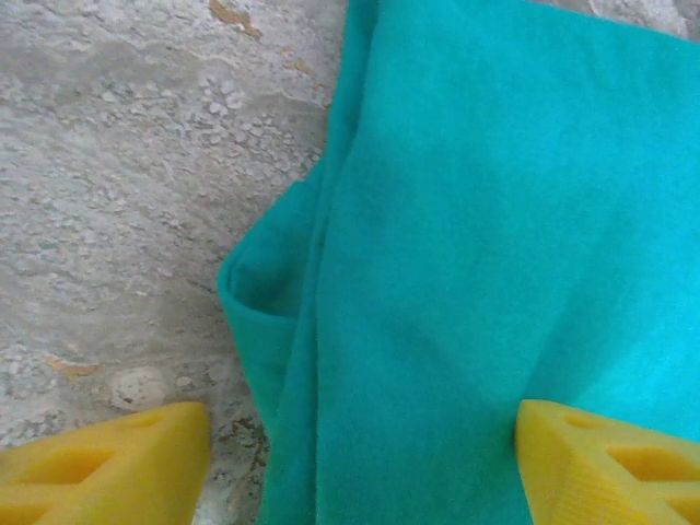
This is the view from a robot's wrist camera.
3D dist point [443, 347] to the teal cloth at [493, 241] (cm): 2.3
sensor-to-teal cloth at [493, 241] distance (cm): 8.3
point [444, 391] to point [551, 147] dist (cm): 5.3
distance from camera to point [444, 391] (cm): 8.1
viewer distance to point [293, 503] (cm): 7.8
